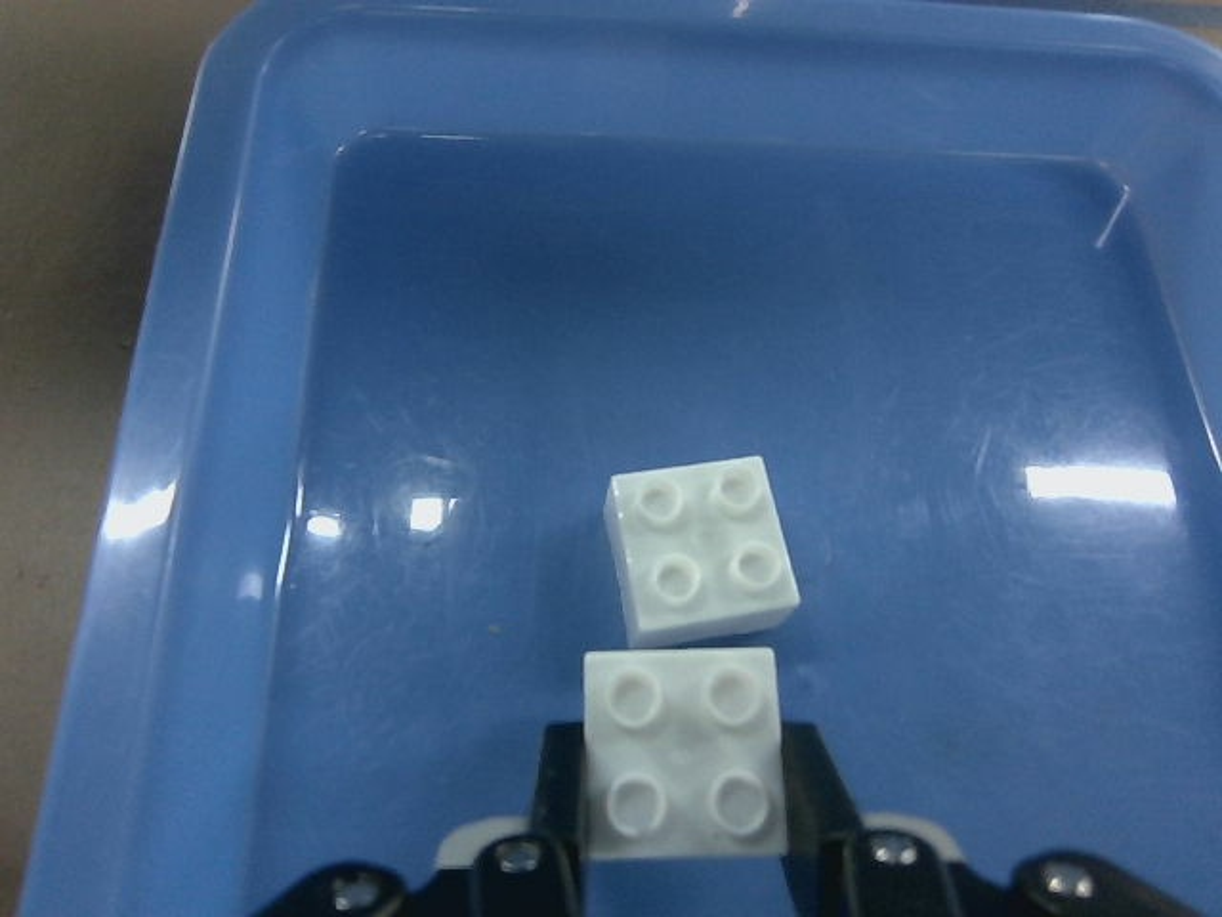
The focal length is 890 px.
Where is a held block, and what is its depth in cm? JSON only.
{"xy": [686, 751], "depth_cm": 14.4}
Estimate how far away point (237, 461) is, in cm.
17.9
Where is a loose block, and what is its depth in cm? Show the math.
Position in the image: (701, 547)
Edge pixels: (616, 564), (784, 538)
Span in pixels = √((784 − 616)² + (564 − 538)²) = 170 px
Physical span ≈ 3.3 cm
Distance = focal length × physical span / span in pixels = 890 × 3.3 / 170 = 17.3 cm
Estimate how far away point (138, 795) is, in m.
0.141
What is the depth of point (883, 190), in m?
0.240
